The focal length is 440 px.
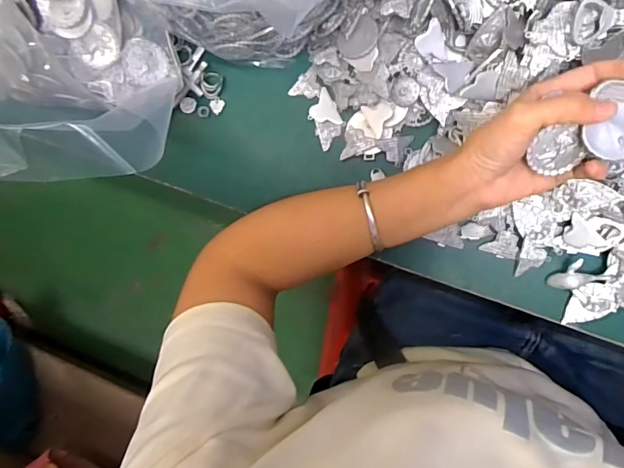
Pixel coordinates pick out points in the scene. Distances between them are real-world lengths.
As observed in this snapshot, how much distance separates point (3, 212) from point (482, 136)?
4.296 feet

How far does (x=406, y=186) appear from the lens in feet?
1.080

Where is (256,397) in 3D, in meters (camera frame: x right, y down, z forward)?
(-0.035, 0.101, 0.280)

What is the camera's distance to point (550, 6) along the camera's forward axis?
12.38 inches

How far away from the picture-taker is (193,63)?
40.9 cm

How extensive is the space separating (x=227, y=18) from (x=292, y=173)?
0.147 m

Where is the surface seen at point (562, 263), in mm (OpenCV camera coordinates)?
(209, 25, 369)

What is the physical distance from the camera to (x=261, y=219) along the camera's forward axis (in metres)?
0.358

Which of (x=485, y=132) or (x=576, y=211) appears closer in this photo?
(x=485, y=132)

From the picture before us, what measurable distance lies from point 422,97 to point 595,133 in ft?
0.434

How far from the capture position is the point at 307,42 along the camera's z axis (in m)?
0.394

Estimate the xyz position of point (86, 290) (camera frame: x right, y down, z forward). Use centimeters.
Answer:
(-65.0, 16.2, 129.4)

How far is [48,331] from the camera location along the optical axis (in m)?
1.244

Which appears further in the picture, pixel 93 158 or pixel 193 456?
pixel 93 158

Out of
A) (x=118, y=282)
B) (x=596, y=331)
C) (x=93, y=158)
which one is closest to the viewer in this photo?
(x=93, y=158)

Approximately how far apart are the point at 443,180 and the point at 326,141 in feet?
0.403

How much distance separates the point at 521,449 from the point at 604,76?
0.775ft

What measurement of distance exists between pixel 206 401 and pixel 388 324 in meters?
0.297

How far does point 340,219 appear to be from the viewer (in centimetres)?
34.6

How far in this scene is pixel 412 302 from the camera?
51.6cm

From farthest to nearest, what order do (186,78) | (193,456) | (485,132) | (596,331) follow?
(186,78) → (596,331) → (485,132) → (193,456)

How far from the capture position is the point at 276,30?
0.369 metres

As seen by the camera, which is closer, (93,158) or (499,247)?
(93,158)
